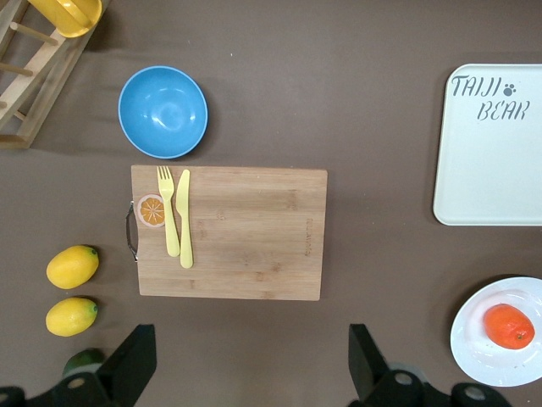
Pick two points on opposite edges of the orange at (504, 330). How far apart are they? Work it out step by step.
Real span ≈ 7.3 cm
Edge pixels: (494, 343), (521, 311)
Span in the image = sqrt((521 - 494)^2 + (343 - 311)^2) = 42 px
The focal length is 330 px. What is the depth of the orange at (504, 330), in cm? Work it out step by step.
Depth = focal length * real span / span in the image = 330 * 7.3 / 42 = 57.4 cm
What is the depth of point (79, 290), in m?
0.607
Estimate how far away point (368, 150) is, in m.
0.551
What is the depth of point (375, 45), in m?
0.517
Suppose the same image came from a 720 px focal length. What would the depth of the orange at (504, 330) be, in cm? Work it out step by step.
Depth = focal length * real span / span in the image = 720 * 7.3 / 42 = 125.1 cm
